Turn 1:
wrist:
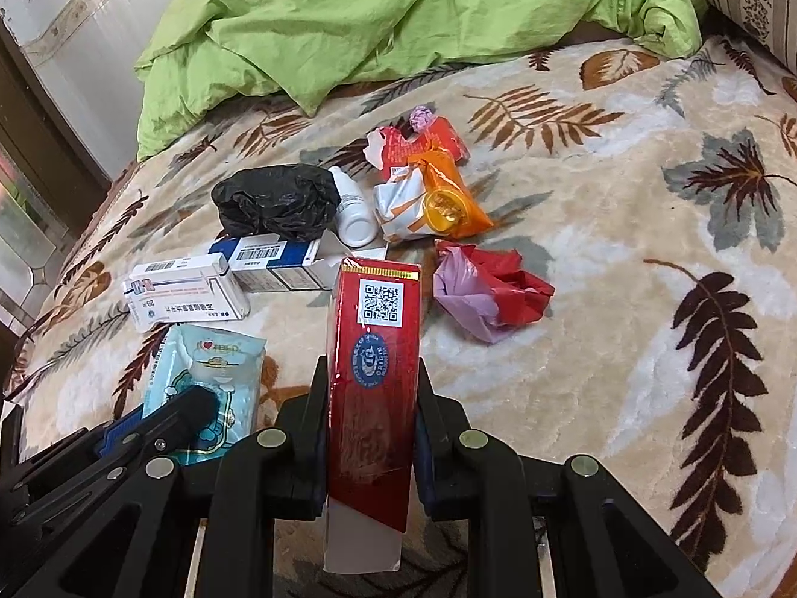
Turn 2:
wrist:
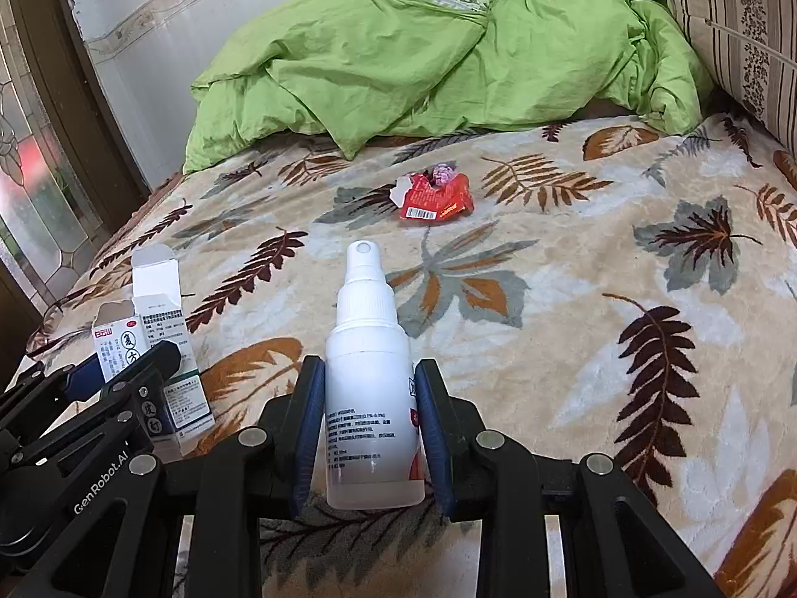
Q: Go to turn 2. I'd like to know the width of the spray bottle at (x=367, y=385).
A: Around 28 mm, I'd say.
